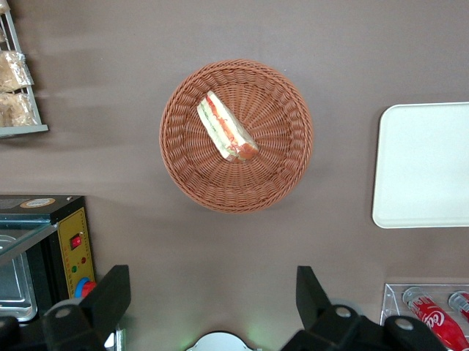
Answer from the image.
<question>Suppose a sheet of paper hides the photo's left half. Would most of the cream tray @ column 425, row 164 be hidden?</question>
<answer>no</answer>
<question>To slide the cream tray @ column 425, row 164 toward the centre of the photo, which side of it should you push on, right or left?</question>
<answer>right</answer>
